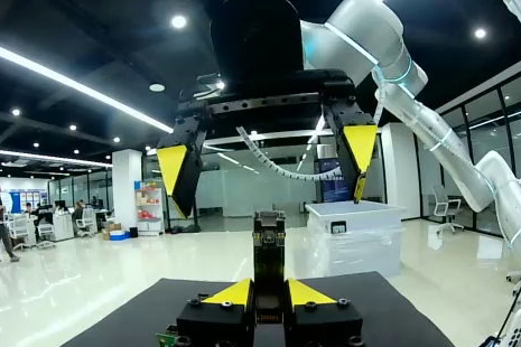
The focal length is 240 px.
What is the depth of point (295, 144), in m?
5.21
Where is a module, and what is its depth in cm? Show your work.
Position in the image: (270, 249)
Edge pixels: (253, 266), (284, 266)
Size in pixels = 284 - 253 = 31 px
True size ~ 1.4 cm
Distance = focal length * true size / size in pixels = 240 * 1.4 / 31 = 10.8 cm
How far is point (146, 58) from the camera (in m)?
2.20
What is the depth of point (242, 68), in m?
0.16
